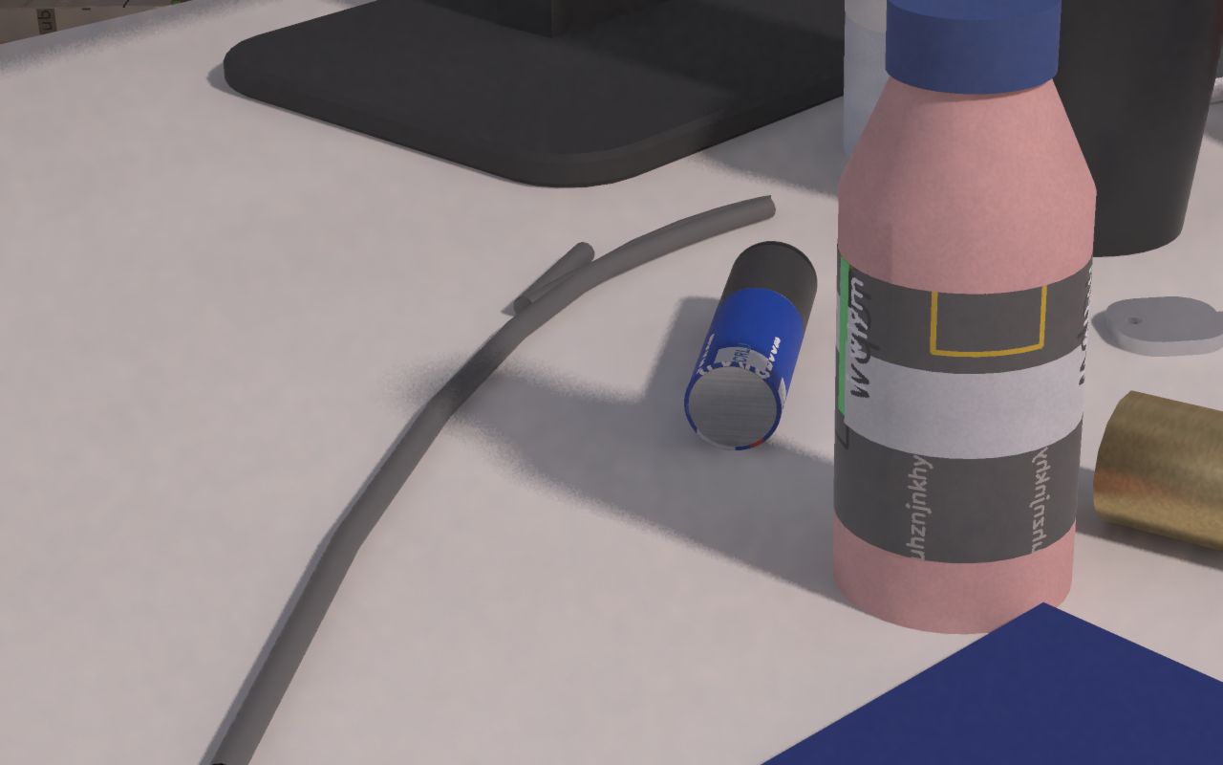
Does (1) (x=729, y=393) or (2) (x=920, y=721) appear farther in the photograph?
(1) (x=729, y=393)

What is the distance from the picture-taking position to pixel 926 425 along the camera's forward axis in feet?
1.393

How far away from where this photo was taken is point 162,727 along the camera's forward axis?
42.0 centimetres

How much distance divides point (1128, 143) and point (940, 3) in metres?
0.193

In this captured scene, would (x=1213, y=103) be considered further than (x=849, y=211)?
Yes

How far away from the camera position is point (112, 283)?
1.992 ft

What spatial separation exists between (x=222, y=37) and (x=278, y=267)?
8.33 inches

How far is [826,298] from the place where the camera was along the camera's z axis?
586 millimetres

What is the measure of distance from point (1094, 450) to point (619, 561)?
110 mm

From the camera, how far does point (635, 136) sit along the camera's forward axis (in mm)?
669

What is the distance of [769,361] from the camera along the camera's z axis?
0.509 metres

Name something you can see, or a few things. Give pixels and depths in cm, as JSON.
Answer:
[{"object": "key", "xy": [1165, 326], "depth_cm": 55.6}, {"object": "bottle", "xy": [961, 323], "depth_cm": 41.5}]

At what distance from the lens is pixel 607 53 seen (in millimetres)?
741

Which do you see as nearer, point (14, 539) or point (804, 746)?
point (804, 746)

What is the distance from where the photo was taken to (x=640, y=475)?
503 mm

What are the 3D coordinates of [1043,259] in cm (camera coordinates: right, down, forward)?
(7.5, -2.1, 41.3)

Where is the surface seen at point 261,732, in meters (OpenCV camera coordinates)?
(-0.060, 0.060, 0.411)

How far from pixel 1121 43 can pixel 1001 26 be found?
18.4 cm
